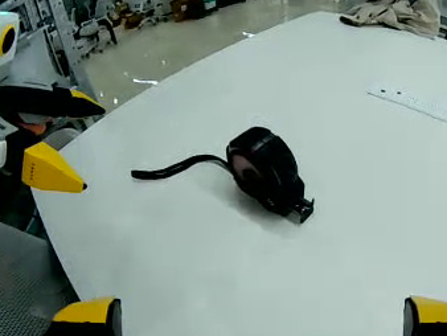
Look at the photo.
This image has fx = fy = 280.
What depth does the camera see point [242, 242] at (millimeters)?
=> I'd estimate 304 millimeters.
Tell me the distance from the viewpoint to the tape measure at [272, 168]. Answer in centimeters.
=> Approximately 28.3 centimeters.
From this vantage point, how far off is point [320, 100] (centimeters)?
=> About 48.1 centimeters.
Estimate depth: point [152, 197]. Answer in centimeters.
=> Approximately 38.3 centimeters.
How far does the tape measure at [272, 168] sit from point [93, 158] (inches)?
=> Roughly 14.3 inches in a straight line.
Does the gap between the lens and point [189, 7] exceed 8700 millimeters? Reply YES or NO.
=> NO
